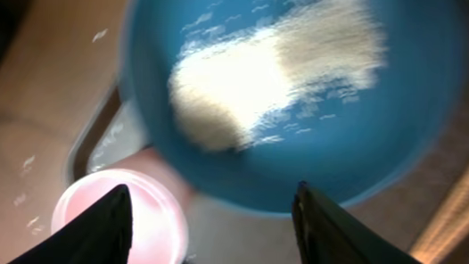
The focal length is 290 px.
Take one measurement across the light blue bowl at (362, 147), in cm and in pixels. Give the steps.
Actual span ≈ 20.6 cm
Opposite edges: (122, 78), (462, 78)
Span in pixels = 462 − 122 = 340 px
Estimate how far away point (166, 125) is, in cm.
21.5
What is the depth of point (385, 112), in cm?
19.8
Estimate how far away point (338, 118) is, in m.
0.219
